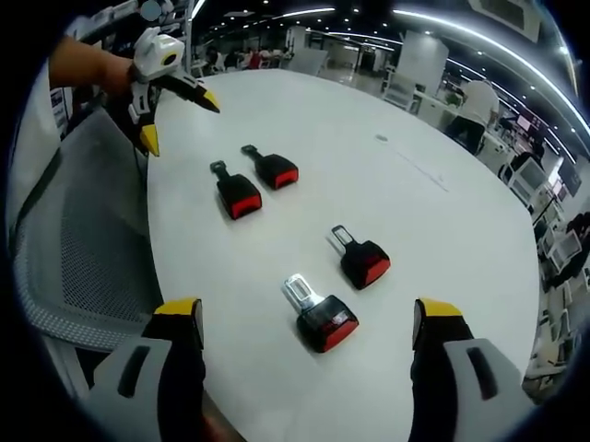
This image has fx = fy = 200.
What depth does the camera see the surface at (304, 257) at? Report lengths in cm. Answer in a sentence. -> I'd estimate 24.8 cm.
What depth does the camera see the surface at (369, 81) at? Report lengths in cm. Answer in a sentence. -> I'd estimate 269.5 cm.
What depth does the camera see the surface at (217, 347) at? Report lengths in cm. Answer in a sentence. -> I'd estimate 15.9 cm.
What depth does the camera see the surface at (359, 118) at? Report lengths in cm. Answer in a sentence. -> I'd estimate 65.5 cm.
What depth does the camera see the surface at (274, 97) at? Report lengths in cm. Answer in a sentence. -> I'd estimate 71.7 cm.
